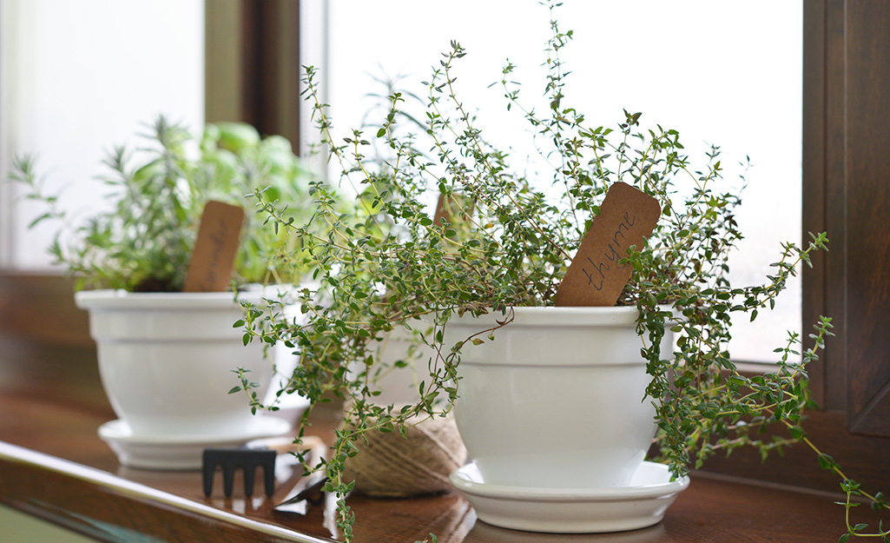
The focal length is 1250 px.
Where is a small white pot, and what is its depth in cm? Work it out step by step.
Position in the image: (556, 396)
Endpoints: (459, 373), (653, 421)
Apparent size = √((653 − 459)² + (421 − 373)²) = 200 px
True size ≈ 11.0 cm
Distance = focal length × true size ÷ apparent size = 1250 × 11.0 ÷ 200 = 68.8 cm
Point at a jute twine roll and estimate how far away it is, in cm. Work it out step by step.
Position in the image: (407, 460)
Endpoints: (346, 477), (463, 444)
Apparent size = √((463 − 346)² + (477 − 444)²) = 122 px
True size ≈ 7.8 cm
Distance = focal length × true size ÷ apparent size = 1250 × 7.8 ÷ 122 = 79.9 cm
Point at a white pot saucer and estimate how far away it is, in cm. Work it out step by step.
Position in the image: (572, 503)
Endpoints: (471, 503), (688, 485)
Apparent size = √((688 − 471)² + (503 − 485)²) = 218 px
True size ≈ 12.2 cm
Distance = focal length × true size ÷ apparent size = 1250 × 12.2 ÷ 218 = 70.0 cm
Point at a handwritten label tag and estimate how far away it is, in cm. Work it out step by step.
Position in the image: (609, 248)
Endpoints: (576, 304), (642, 191)
Apparent size = √((642 − 576)² + (304 − 191)²) = 131 px
True size ≈ 7.1 cm
Distance = focal length × true size ÷ apparent size = 1250 × 7.1 ÷ 131 = 67.7 cm
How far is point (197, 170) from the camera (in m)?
1.029
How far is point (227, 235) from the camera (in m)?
0.902
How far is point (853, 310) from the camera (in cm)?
76.3
